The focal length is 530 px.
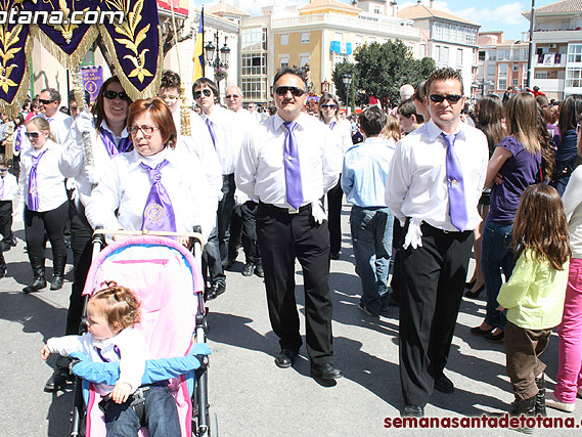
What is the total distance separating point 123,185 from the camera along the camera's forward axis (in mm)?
3699

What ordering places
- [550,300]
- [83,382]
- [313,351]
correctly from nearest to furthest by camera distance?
[83,382] → [550,300] → [313,351]

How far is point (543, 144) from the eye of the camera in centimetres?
453

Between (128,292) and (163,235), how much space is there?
1.90ft

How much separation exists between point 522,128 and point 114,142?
3.25 metres

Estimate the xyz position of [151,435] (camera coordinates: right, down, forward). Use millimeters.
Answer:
(-731, 1140, 2819)

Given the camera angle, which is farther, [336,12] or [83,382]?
[336,12]

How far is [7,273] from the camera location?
23.2 feet

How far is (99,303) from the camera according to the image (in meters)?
2.93

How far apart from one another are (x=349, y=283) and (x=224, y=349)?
2.30 meters

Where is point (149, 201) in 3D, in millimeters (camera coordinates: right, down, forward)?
(-957, -118, 3637)

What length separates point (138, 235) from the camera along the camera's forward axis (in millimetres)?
3525

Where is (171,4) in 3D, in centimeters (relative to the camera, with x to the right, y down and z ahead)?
(-84, -151, 377)

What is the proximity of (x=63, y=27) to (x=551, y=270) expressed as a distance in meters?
3.97

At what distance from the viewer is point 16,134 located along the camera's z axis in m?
8.20

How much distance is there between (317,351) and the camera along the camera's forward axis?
4.17 meters

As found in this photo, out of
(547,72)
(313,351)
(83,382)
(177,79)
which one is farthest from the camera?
(547,72)

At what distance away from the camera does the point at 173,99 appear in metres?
5.54

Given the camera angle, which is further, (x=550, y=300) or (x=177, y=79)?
(x=177, y=79)

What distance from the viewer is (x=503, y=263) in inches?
180

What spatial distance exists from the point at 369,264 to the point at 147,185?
2.58 m

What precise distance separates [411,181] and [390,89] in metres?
59.8

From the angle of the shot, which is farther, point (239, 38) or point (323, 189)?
point (239, 38)
